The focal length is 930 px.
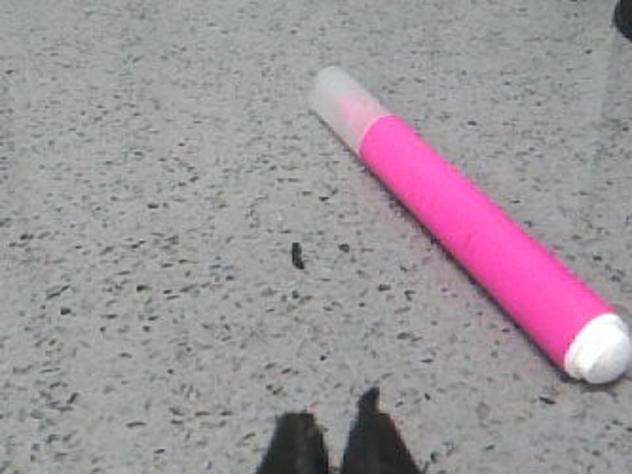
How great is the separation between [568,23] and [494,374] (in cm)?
18.2

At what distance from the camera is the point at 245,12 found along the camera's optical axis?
351 millimetres

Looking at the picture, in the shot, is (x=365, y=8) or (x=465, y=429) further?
(x=365, y=8)

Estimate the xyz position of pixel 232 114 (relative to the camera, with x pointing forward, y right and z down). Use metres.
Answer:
(0.285, -0.025, -0.037)

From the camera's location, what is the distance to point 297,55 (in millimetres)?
319

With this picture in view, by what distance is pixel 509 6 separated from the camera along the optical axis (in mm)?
346

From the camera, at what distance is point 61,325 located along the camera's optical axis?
0.684 ft

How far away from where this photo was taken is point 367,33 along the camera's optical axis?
1.088 feet

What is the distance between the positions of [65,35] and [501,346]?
0.696 ft

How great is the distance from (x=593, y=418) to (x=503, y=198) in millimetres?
77

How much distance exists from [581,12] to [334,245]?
0.166 m

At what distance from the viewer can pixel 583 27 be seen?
0.328m

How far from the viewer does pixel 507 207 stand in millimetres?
241

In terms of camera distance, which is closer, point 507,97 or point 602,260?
point 602,260

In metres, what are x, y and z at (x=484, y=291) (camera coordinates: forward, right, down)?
(0.214, 0.039, 0.012)

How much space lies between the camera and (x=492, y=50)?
316 millimetres

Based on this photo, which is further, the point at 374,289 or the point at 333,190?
the point at 333,190

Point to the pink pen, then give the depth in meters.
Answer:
(471, 220), 0.214 meters

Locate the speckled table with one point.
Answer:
(14, 177)
